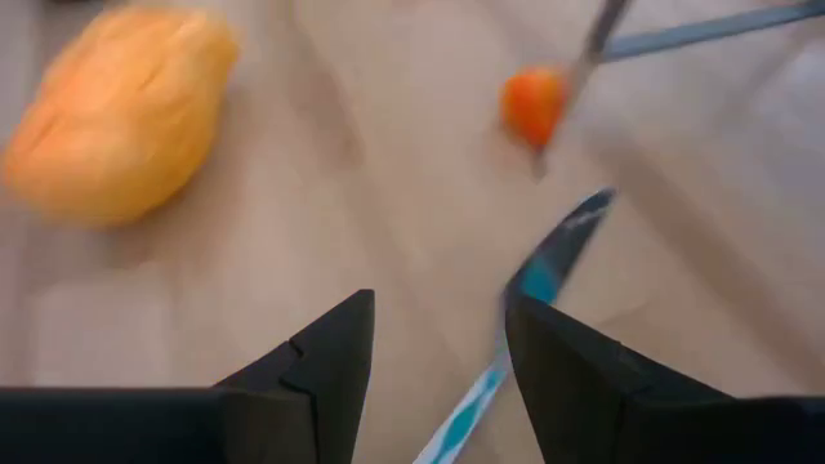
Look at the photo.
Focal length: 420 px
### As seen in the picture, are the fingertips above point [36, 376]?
Yes.

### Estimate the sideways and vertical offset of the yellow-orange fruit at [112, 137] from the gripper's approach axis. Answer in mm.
You'd move 106 mm left and 38 mm up.

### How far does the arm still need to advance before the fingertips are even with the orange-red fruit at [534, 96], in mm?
The orange-red fruit at [534, 96]: 107 mm.

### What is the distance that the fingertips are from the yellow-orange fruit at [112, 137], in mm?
The yellow-orange fruit at [112, 137] is 120 mm away.

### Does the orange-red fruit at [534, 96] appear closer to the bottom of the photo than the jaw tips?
No.

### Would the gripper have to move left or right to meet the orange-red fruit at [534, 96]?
Right.

